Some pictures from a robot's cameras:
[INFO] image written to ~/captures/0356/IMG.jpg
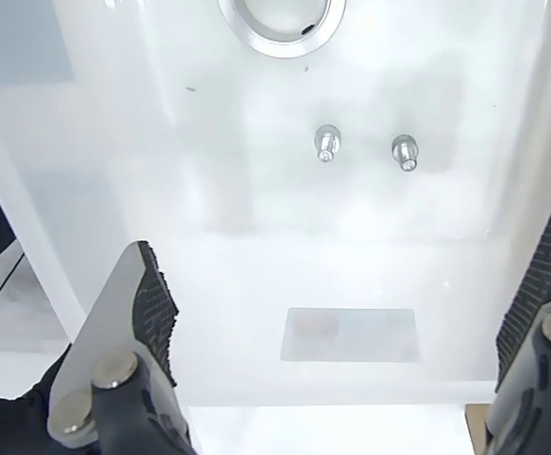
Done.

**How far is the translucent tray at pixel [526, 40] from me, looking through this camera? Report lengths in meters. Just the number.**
0.161

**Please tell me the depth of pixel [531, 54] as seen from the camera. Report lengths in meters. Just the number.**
0.164

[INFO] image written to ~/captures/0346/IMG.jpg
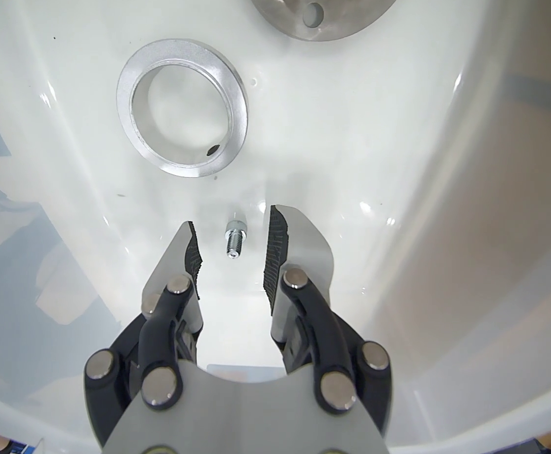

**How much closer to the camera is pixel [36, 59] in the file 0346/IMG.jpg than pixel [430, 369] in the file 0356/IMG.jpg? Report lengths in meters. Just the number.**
0.087

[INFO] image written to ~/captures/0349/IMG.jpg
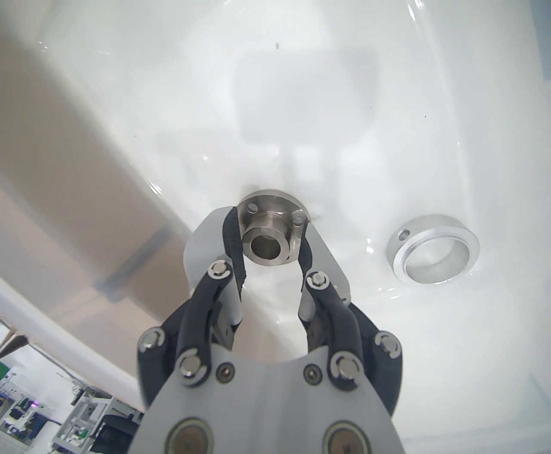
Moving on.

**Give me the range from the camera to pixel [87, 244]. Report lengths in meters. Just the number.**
0.103

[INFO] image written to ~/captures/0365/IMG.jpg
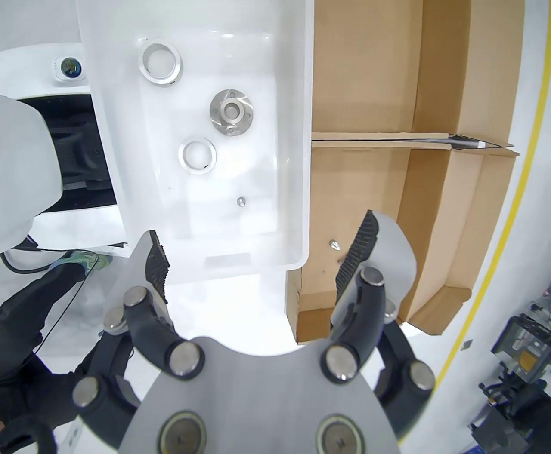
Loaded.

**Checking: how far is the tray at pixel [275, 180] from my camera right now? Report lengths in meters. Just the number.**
0.311

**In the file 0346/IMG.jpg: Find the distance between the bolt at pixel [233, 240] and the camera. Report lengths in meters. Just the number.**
0.128

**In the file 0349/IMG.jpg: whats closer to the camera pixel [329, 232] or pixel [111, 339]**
pixel [111, 339]

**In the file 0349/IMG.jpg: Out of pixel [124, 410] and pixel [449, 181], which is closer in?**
pixel [449, 181]

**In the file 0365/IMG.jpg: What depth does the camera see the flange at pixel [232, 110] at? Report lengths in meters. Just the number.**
0.256

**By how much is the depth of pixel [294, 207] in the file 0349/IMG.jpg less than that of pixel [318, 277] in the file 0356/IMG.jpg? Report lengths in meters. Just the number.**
0.131

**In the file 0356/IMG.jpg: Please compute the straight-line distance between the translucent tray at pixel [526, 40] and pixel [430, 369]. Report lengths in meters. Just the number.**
0.148

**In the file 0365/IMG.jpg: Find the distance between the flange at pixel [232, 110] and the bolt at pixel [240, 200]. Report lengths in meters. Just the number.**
0.120

